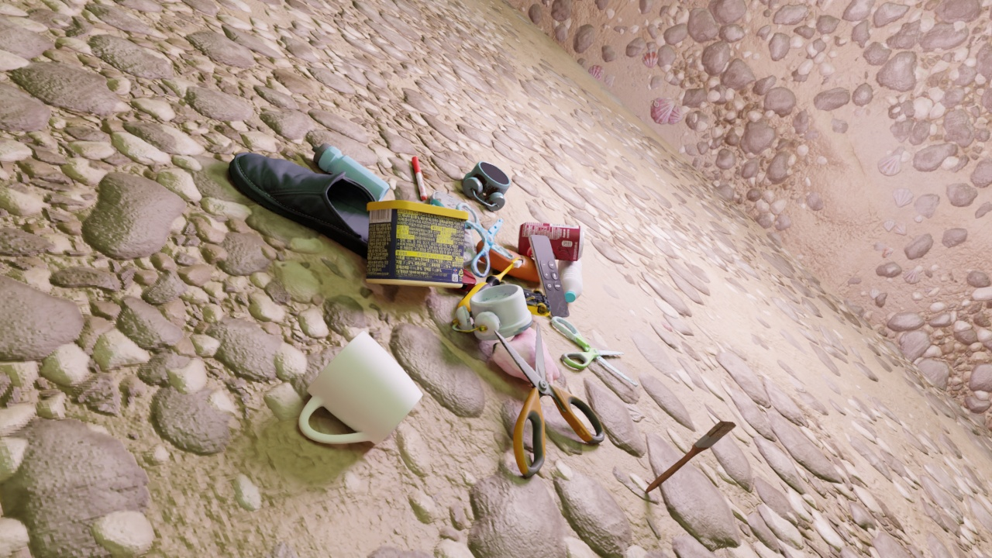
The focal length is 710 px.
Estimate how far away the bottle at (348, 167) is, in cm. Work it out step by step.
Edge pixels: (314, 148), (385, 196)
Actual size across the view ≈ 13.1 cm
Size in pixels = sqrt((385 - 314)^2 + (196 - 148)^2) = 86 px
Depth = focal length * actual size / size in pixels = 710 * 13.1 / 86 = 108.2 cm
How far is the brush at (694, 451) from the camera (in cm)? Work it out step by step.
Edge pixels: (644, 491), (730, 421)
Actual size across the view ≈ 14.0 cm
Size in pixels = sqrt((730 - 644)^2 + (491 - 421)^2) = 111 px
Depth = focal length * actual size / size in pixels = 710 * 14.0 / 111 = 89.5 cm
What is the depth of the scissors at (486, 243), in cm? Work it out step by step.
Edge pixels: (466, 203), (484, 278)
Actual size across the view ≈ 11.9 cm
Size in pixels = sqrt((484 - 466)^2 + (278 - 203)^2) = 77 px
Depth = focal length * actual size / size in pixels = 710 * 11.9 / 77 = 109.7 cm
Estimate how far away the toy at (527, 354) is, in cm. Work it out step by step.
Edge pixels: (490, 358), (553, 358)
Actual size across the view ≈ 8.5 cm
Size in pixels = 553 - 490 = 63 px
Depth = focal length * actual size / size in pixels = 710 * 8.5 / 63 = 95.8 cm
